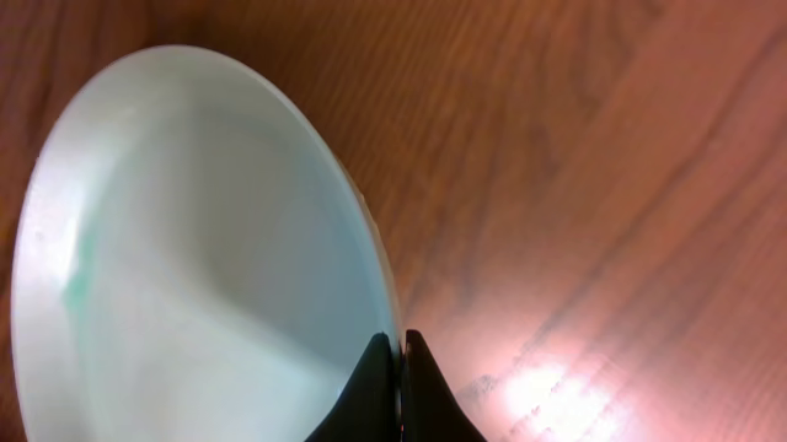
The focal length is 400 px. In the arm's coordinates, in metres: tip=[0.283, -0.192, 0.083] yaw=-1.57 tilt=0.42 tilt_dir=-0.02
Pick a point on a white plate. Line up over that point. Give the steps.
White plate: pixel (205, 300)
Where the gripper would land: (388, 293)
Offset right in the picture ≈ -0.060 m
Offset up in the picture ≈ 0.008 m
Picture right, in the arm's axes = (cos(yaw), sin(yaw)) = (cos(-1.57), sin(-1.57)) = (0.001, -1.000)
Picture up, in the arm's axes = (-sin(yaw), cos(yaw)) = (1.000, 0.001)
Move = offset right × picture right + offset up × picture up = -0.060 × (0.001, -1.000) + 0.008 × (1.000, 0.001) = (0.008, 0.060) m
Goal = tip + move = (0.283, -0.192) + (0.008, 0.060) = (0.291, -0.132) m
Distance to move = √(0.008² + 0.060²) = 0.061 m
Lined up already (within 0.02 m)? 0.061 ≥ 0.02, so no
